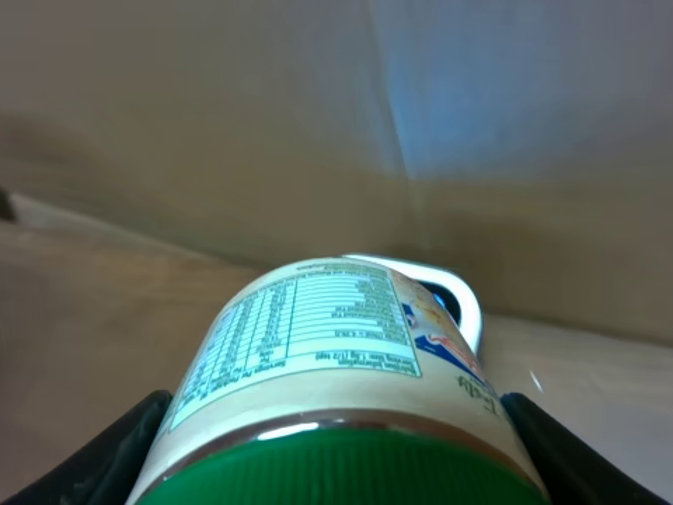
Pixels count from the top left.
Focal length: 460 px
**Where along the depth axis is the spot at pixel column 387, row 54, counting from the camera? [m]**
I'd say 0.178 m.

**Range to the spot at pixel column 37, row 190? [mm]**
It's roughly 513 mm from the lens.

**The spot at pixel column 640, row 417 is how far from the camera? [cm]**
Maybe 23.5 cm.

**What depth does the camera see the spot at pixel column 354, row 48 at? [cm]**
Somewhere near 18.2 cm.

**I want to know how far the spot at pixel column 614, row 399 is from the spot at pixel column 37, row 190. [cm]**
Roughly 57.6 cm in a straight line.

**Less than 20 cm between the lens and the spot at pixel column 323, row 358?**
Yes.

